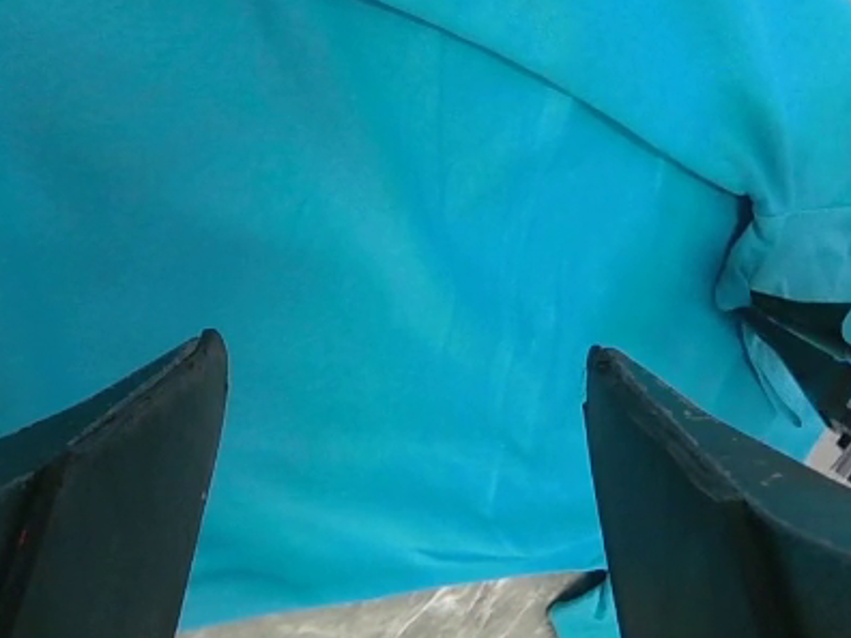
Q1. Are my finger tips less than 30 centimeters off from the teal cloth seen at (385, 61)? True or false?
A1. True

